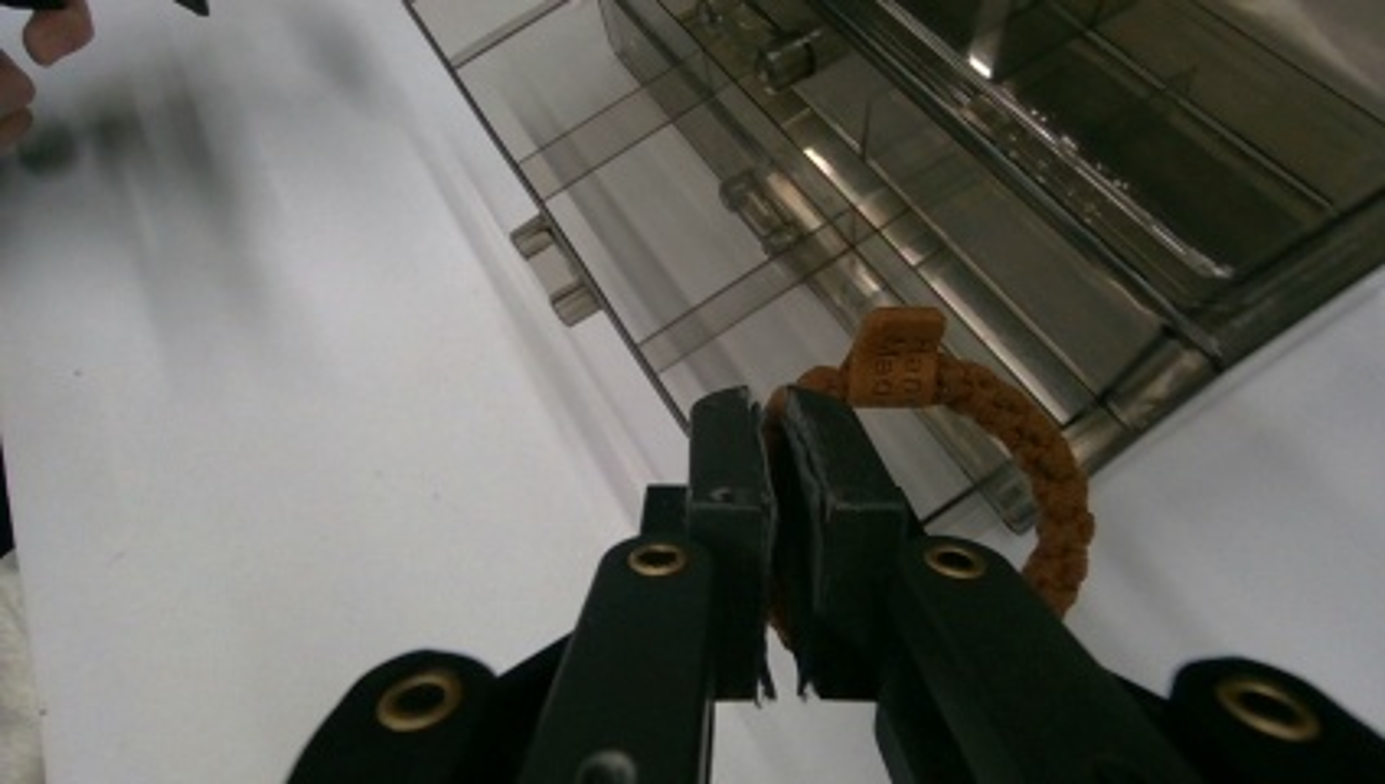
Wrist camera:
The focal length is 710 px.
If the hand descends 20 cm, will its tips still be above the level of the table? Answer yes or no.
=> No
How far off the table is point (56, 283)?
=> Its height is 0.0 cm.
